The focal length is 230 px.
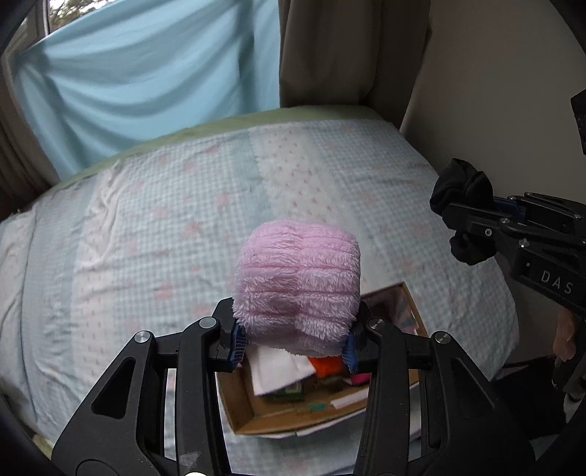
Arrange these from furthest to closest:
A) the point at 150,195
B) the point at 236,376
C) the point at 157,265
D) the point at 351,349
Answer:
1. the point at 150,195
2. the point at 157,265
3. the point at 236,376
4. the point at 351,349

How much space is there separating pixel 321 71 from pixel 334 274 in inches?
33.27

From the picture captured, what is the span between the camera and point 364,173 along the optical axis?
597mm

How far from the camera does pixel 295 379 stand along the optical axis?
0.28 m

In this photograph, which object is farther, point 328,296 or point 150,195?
point 150,195

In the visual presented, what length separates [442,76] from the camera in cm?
57.8

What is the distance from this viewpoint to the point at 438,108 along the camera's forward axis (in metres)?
0.67

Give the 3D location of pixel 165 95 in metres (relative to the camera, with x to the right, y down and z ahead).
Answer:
(-0.541, -0.553, 0.732)

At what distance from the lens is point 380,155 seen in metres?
0.64

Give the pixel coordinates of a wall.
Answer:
(494, 92)

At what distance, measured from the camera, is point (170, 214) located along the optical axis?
502 millimetres

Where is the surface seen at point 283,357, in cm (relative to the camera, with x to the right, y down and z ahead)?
(-1.5, 20.3, 30.4)

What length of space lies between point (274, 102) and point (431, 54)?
759mm

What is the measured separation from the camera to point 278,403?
296 millimetres

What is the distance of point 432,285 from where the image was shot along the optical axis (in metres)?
0.42

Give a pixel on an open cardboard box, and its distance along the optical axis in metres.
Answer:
(256,414), 0.280 metres

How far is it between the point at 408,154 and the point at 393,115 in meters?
0.35

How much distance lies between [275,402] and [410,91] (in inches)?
44.81

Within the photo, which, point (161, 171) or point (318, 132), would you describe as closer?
point (161, 171)

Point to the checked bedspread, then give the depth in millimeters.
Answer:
(165, 220), 492 millimeters
